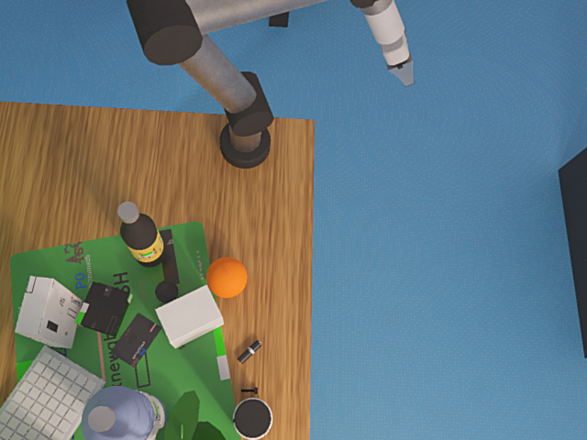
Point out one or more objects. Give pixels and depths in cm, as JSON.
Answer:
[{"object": "bottle", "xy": [141, 236], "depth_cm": 93.4}, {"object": "box", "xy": [190, 316], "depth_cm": 97.7}, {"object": "jar", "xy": [252, 418], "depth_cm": 88.6}]

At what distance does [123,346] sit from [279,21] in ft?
5.33

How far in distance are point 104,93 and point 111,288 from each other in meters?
1.32

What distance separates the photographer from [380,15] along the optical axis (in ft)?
3.26

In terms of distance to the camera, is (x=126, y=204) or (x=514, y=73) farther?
(x=514, y=73)

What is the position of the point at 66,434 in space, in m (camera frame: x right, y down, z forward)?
(-0.388, 0.365, 0.958)

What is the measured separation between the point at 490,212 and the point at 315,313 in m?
0.75

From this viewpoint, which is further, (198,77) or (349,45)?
(349,45)

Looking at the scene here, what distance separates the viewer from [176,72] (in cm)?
219.0

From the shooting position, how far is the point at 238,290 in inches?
40.62

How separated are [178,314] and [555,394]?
4.794ft

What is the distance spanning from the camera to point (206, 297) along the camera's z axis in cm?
99.1

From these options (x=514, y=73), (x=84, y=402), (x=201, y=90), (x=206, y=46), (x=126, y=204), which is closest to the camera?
(x=206, y=46)

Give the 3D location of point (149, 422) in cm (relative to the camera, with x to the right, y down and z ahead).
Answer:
(-20.5, 28.9, 80.6)

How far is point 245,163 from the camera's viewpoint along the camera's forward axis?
113.9 cm

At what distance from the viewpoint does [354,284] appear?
196.6 cm

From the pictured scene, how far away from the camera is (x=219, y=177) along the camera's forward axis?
1155 millimetres

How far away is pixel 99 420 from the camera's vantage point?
69.6cm
